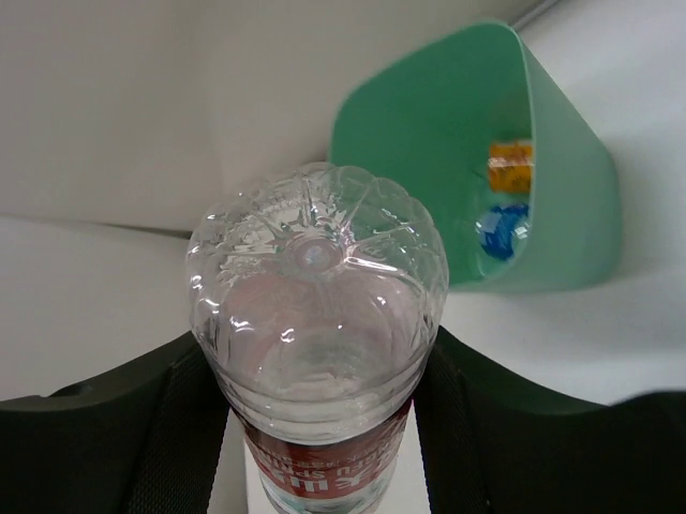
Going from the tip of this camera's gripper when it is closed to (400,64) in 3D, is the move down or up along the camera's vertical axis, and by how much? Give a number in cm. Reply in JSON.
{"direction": "up", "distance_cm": 19.7}

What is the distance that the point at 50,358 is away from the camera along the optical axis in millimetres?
830

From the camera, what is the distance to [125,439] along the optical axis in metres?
0.064

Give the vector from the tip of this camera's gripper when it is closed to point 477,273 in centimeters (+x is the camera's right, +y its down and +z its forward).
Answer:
(18.1, -0.3, 39.8)

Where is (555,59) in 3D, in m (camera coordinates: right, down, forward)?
(0.271, -0.261, 0.530)

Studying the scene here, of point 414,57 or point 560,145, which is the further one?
point 414,57

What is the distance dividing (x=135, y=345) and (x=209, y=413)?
3.142 feet

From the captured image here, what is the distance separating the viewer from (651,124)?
44.7 centimetres

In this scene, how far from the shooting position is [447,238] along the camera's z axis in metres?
0.535

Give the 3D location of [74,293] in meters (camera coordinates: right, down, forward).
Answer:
(-0.575, 0.065, 0.888)

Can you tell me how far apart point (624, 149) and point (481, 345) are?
0.289m

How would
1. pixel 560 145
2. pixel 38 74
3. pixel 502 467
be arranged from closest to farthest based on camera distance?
pixel 502 467
pixel 560 145
pixel 38 74

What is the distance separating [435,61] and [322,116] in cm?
38.6

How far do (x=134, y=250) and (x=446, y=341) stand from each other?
3.406ft

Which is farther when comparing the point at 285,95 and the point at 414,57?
the point at 285,95

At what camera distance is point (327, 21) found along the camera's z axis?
54.1cm

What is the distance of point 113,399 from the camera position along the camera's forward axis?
65mm

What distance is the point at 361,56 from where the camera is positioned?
60.7 cm

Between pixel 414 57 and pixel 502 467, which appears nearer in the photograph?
pixel 502 467

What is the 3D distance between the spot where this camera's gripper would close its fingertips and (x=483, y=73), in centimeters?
31.9

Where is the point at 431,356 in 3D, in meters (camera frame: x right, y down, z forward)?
(0.021, 0.023, 0.102)

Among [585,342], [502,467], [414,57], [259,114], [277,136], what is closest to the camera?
[502,467]

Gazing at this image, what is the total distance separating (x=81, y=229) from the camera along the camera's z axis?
3.063 feet

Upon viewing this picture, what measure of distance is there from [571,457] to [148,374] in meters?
0.074

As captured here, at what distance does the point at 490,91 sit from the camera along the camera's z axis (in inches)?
15.76

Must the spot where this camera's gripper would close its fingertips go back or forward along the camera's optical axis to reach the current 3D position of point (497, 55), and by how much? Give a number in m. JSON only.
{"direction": "forward", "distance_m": 0.191}

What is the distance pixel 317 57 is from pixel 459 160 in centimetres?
25.9
